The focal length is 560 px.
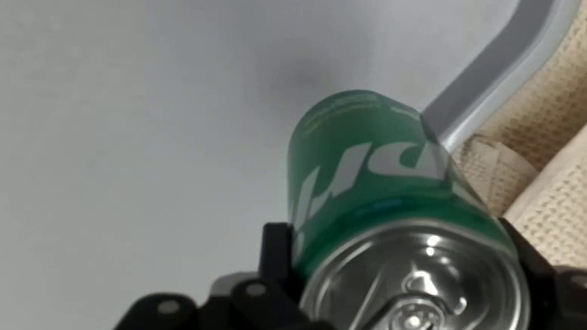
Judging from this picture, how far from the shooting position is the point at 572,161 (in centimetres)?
23.6

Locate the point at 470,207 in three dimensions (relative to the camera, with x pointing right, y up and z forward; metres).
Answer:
(0.042, -0.010, 0.133)

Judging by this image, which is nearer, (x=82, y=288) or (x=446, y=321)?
(x=446, y=321)

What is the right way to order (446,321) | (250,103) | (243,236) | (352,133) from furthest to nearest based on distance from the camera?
1. (243,236)
2. (250,103)
3. (352,133)
4. (446,321)

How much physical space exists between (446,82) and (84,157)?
187 millimetres

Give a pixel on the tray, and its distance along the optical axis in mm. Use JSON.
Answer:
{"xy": [96, 115], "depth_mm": 279}

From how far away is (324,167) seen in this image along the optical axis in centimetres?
16.0

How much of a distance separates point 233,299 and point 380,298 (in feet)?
0.125

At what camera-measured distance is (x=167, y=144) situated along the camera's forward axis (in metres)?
0.284

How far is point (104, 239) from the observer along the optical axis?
0.310 m

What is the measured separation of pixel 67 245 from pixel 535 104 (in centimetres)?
25.9

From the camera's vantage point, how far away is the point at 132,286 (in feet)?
1.057

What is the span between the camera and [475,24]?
25.8cm

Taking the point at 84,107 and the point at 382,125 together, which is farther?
the point at 84,107

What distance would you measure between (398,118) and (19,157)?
0.688ft

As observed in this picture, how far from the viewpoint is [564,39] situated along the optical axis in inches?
9.68

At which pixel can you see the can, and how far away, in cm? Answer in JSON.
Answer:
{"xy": [369, 176], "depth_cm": 14.5}

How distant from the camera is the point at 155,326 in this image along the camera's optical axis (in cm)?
10.6

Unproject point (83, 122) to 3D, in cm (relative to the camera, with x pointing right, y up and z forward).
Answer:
(-10.6, 2.2, 28.1)
